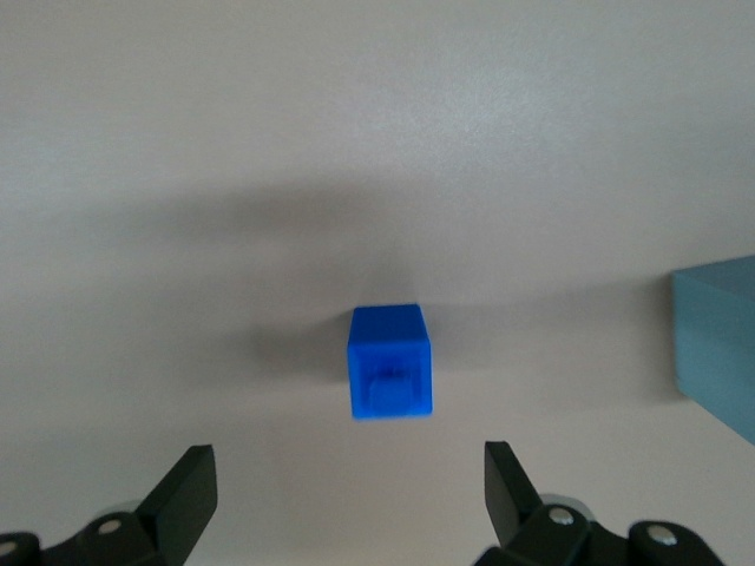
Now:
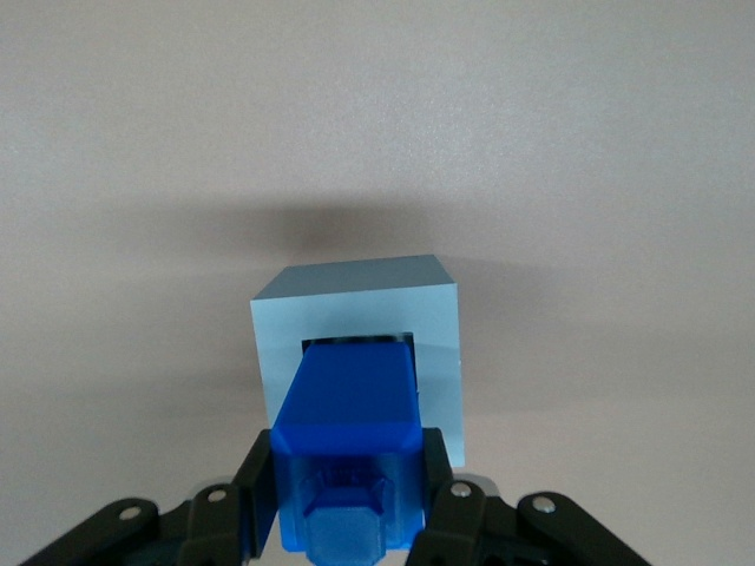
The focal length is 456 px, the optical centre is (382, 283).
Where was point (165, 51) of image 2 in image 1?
[580, 95]
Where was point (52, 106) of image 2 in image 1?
[477, 156]
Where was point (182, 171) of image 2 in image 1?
[587, 201]
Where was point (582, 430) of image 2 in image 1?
out of view
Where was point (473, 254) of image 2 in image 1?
out of view
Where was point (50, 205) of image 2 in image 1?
[468, 244]
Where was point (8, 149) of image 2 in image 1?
[436, 198]
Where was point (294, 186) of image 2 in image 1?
[685, 203]
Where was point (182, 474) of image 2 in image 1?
[564, 468]
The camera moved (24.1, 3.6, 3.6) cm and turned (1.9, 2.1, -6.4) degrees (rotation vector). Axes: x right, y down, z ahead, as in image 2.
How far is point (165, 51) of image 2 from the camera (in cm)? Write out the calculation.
Same point in image 1: (580, 95)
Lens distortion: small
Corrected for the turn = (580, 95) rotated by (-1.9, -2.1, 6.4) degrees = (576, 137)
Disparity in x = 576 − 165 = 411 px
Pixels from centre = 576 − 382 = 194 px
Depth = (focal length × move right − pixels from centre × move ahead) ÷ disparity = (456 × 24.1 − 194 × 3.6) ÷ 411 = (10989.6 − 698.4) ÷ 411 = 10291.2 ÷ 411 = 25.0 cm
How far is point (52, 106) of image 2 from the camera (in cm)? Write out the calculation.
Same point in image 1: (477, 156)
Lens distortion: small
Corrected for the turn = (477, 156) rotated by (-1.9, -2.1, 6.4) degrees = (471, 183)
Disparity in x = 471 − 52 = 419 px
Pixels from centre = 471 − 382 = 89 px
Depth = (focal length × move right − pixels from centre × move ahead) ÷ disparity = (456 × 24.1 − 89 × 3.6) ÷ 419 = (10989.6 − 320.4) ÷ 419 = 10669.2 ÷ 419 = 25.5 cm
